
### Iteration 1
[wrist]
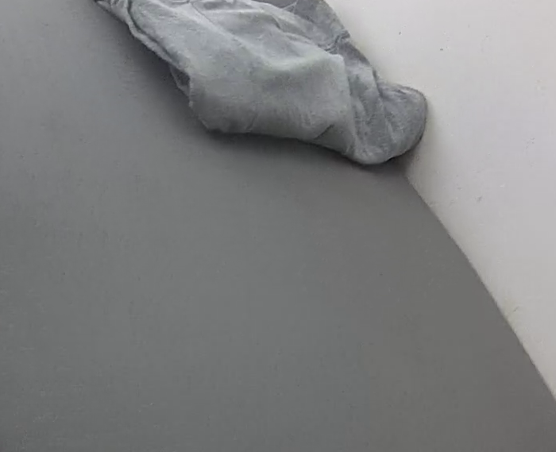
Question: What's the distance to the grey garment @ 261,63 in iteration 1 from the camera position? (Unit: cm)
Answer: 46 cm

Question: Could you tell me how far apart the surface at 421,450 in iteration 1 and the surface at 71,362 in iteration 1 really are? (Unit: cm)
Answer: 22 cm


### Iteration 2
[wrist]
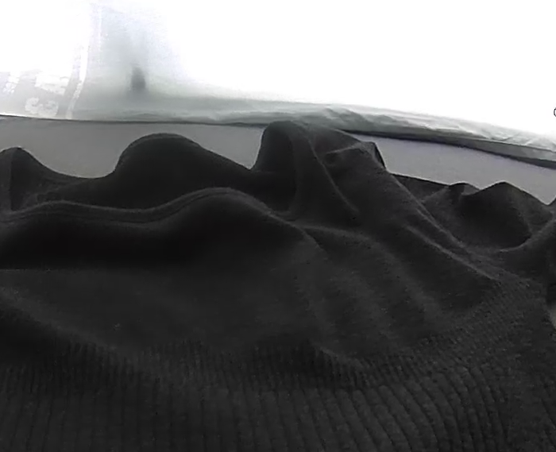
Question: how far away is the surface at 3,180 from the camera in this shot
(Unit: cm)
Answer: 31 cm

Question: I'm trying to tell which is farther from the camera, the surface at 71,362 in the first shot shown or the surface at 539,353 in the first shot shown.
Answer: the surface at 539,353 in the first shot shown

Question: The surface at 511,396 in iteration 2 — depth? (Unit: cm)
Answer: 19 cm

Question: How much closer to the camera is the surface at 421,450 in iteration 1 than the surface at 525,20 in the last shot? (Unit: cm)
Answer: 12 cm

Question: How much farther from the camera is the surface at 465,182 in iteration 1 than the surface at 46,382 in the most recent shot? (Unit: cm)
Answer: 44 cm

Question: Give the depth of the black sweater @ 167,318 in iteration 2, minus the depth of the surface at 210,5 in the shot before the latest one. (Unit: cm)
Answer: -30 cm

